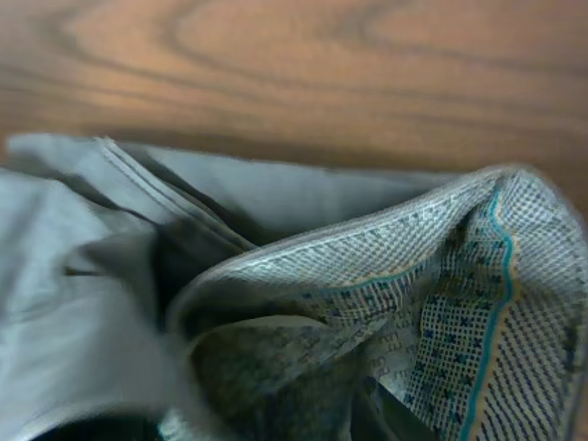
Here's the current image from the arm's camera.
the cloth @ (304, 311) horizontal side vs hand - right
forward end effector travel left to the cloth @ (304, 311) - 57 millimetres
